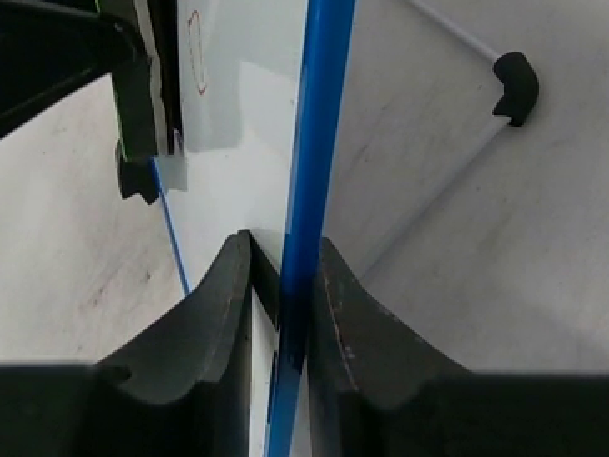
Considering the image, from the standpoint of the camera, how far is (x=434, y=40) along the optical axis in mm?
249

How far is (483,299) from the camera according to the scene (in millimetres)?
200

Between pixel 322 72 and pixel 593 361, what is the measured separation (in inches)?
4.70

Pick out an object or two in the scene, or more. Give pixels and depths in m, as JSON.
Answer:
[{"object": "eraser", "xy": [149, 54], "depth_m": 0.199}]

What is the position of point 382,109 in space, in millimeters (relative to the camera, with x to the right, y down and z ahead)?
(31, -48, 257)

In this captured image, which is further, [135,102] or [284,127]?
[135,102]

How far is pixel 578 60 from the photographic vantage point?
0.665ft

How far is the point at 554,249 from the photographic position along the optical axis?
0.19 m

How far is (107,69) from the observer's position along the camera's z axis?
19.5 centimetres

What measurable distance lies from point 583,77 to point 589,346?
8.2 centimetres

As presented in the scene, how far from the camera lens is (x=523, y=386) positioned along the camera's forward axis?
35 mm

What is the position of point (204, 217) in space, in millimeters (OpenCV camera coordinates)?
(-31, -4, 201)

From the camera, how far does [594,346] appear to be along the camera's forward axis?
17.2cm

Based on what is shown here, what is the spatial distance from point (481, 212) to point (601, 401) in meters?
0.18

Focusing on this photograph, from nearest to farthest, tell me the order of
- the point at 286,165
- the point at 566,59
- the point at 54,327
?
the point at 286,165, the point at 566,59, the point at 54,327

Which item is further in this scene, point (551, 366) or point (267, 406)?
point (551, 366)

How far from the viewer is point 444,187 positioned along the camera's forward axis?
22.3 cm

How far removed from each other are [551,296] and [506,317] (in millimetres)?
15
